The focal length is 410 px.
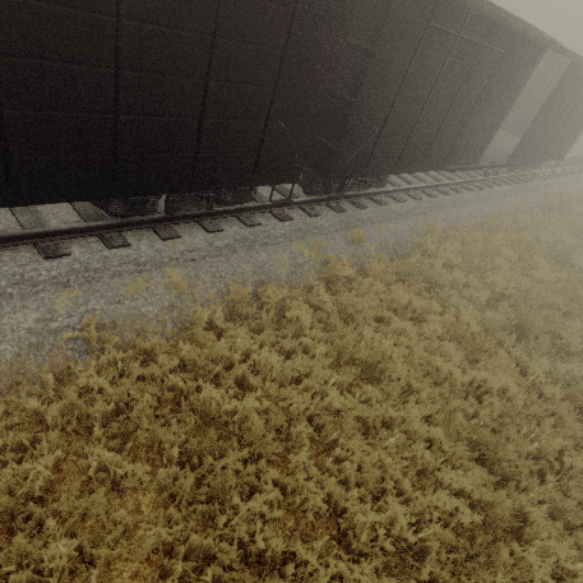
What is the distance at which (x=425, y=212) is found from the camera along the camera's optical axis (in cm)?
1385

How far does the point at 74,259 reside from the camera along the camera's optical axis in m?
6.44

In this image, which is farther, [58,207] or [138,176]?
[58,207]

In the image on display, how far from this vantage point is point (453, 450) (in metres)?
6.17

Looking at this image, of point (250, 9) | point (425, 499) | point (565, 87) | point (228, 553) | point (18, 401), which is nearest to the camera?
point (228, 553)

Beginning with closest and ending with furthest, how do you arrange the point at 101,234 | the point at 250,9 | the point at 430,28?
the point at 250,9 < the point at 101,234 < the point at 430,28

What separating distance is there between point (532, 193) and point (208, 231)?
60.0 feet

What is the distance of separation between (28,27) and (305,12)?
391 centimetres

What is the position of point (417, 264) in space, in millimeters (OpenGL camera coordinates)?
(3226, 610, -10958)

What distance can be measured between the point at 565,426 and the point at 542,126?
45.1 ft

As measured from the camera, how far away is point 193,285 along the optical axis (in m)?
6.90

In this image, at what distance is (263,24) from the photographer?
20.4 feet

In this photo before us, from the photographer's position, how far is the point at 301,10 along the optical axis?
654 centimetres

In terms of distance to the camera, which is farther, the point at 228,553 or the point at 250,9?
the point at 250,9

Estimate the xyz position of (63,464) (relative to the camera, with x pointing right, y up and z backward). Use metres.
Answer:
(-2.72, -2.07, -4.48)

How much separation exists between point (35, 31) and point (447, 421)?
7.46 metres

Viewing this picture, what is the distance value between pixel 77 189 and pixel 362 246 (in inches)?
267

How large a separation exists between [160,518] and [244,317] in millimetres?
3760

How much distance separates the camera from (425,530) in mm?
4749

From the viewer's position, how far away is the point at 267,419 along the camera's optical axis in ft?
17.7

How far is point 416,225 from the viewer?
42.0 ft

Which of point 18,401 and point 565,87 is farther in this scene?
point 565,87

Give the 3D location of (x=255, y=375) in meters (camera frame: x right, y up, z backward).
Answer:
(-0.60, -1.42, -6.57)
